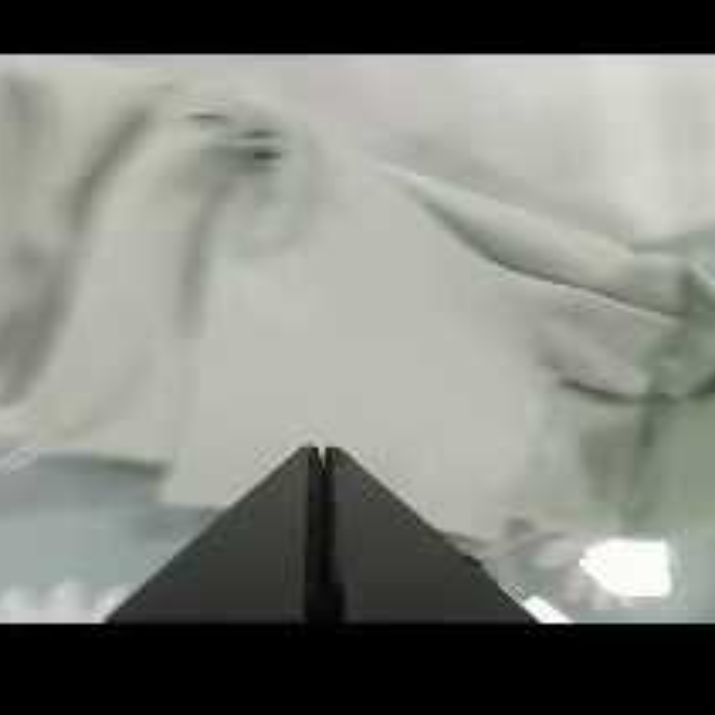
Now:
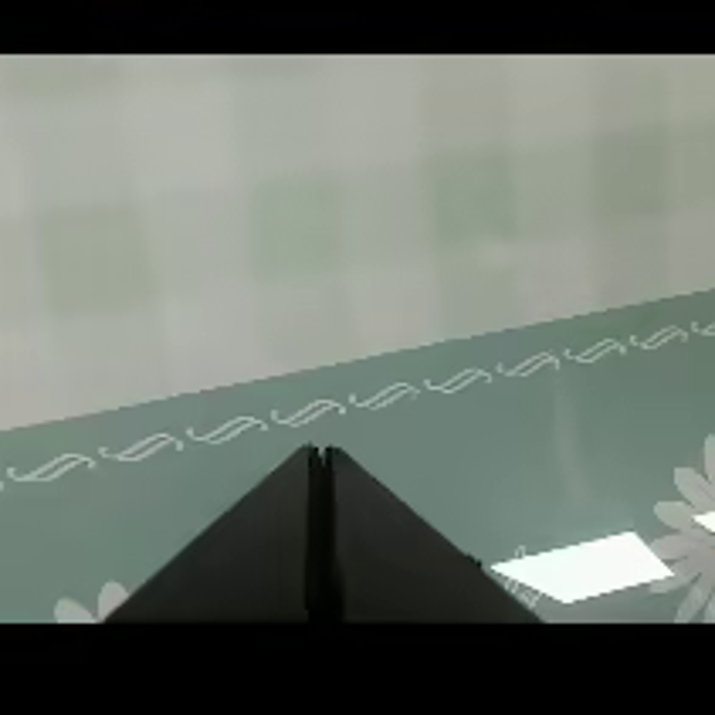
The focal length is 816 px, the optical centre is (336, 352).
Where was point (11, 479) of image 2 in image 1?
out of view
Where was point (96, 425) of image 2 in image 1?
out of view
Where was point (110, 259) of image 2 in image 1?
out of view
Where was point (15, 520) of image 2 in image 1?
out of view
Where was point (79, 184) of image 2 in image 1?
out of view
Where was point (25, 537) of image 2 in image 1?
out of view
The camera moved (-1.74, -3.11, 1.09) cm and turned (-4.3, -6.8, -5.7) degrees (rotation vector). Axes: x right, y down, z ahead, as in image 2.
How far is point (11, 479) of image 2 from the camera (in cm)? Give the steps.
Match in image 1: out of view, so can't triangulate
Depth ≈ 31.5 cm
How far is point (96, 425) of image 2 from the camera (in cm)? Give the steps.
Match in image 1: out of view, so can't triangulate
Depth ≈ 32.0 cm
